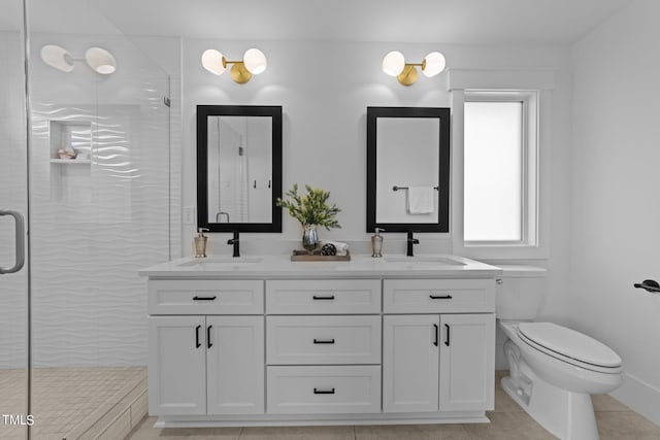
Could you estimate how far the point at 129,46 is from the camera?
196cm

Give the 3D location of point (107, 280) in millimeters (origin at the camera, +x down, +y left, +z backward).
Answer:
(294, 1075, -1794)

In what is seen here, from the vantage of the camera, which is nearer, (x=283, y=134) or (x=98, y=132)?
(x=98, y=132)

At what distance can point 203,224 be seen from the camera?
2.36 meters

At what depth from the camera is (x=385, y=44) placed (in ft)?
7.84

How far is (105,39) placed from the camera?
1771mm

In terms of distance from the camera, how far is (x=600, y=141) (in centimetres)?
222

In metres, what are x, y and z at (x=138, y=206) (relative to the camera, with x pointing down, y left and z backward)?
(-0.07, 1.06, -2.06)

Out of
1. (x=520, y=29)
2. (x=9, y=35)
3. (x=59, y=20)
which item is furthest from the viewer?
(x=520, y=29)

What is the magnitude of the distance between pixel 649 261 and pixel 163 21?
298 cm

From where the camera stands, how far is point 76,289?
1599 millimetres

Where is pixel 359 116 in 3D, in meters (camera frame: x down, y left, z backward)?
(-0.66, -0.19, -2.38)

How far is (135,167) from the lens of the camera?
202 cm

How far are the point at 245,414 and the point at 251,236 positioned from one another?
3.35 ft

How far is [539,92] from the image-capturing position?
2441 mm

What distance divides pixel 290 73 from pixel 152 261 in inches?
56.1

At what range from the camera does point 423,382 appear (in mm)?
1833

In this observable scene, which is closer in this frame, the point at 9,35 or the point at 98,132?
the point at 9,35

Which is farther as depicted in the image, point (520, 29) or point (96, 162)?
point (520, 29)

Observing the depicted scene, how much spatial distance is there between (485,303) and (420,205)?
2.51 feet

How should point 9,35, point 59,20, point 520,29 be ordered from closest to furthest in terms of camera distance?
point 9,35 → point 59,20 → point 520,29

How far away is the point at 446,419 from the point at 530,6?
7.36 feet

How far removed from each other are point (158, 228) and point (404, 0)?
1.89 metres
